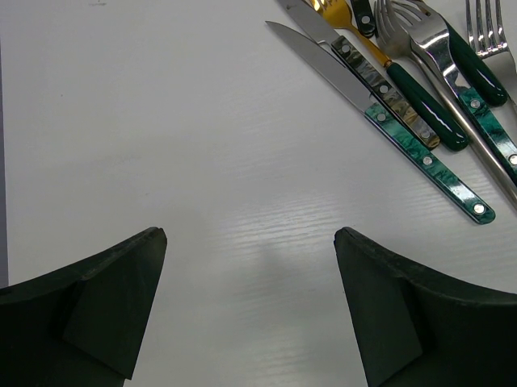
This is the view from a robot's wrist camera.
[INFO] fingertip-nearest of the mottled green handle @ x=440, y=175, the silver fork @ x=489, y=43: mottled green handle
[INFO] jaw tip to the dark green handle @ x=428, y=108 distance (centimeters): 16.8
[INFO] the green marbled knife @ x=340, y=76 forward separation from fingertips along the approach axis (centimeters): 15.1
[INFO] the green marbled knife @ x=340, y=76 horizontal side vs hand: right
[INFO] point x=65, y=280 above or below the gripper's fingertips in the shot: below
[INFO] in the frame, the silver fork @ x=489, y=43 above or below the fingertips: above
